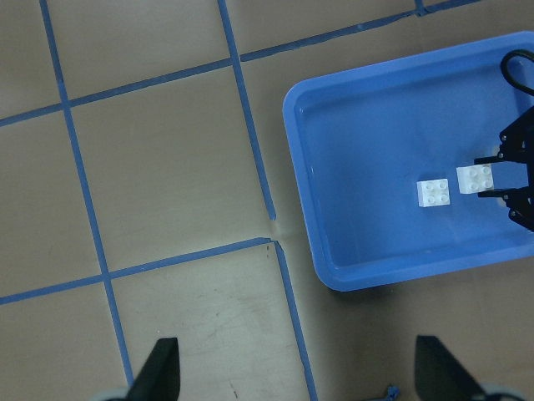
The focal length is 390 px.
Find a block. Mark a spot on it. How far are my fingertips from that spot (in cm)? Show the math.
Where the fingertips would meet: pixel (299, 340), depth: about 16.0 cm
Block: pixel (432, 192), depth: about 47.9 cm
Ahead = object depth - fingertip depth = 47.9 - 16.0 = 31.9 cm
Right of the fingertips: about 18.9 cm
Down from the fingertips: about -6.8 cm
Distance = sqrt(ahead^2 + right^2 + down^2) = sqrt(31.9^2 + 18.9^2 + (-6.8)^2) = 37.7 cm
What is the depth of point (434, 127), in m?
0.497
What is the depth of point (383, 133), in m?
0.502
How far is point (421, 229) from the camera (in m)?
0.502
